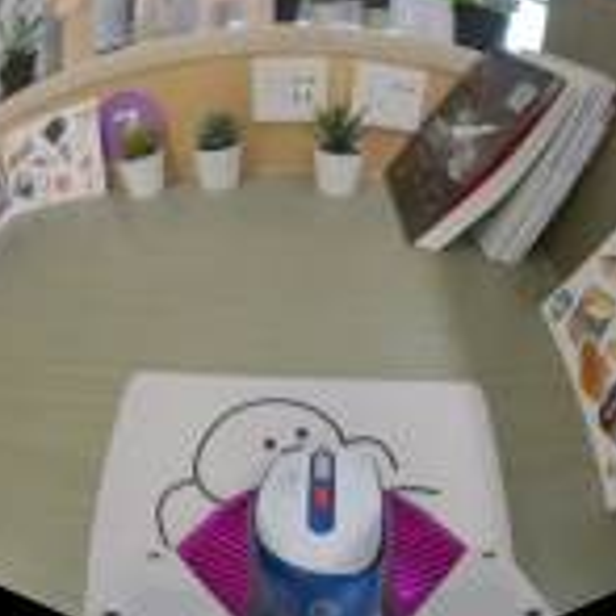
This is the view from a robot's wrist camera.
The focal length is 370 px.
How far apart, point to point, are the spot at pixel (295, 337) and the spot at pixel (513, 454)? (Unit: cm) 18.8
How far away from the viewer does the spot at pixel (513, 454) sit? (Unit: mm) 217
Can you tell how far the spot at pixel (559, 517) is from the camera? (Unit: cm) 17.9
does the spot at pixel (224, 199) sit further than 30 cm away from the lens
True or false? true
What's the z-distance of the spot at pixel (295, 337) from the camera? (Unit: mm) 285
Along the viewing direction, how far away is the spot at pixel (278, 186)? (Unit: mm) 456
